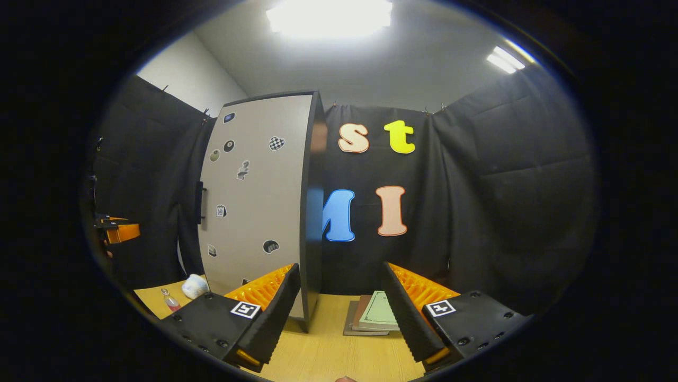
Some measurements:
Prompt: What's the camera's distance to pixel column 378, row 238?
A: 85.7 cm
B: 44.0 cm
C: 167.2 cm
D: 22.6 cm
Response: A

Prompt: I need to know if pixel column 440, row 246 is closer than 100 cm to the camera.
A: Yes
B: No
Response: A

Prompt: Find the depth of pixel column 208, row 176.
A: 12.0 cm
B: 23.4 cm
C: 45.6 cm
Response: C

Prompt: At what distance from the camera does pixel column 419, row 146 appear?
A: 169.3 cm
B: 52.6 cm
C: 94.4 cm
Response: C

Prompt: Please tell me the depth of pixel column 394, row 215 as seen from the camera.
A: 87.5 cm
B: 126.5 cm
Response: A

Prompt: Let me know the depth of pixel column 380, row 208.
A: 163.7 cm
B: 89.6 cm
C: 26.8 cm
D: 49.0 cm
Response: B

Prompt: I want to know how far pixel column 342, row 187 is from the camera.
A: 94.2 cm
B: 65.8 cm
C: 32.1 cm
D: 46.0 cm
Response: A

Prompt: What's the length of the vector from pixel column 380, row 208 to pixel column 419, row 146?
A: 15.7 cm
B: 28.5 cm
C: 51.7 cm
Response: C

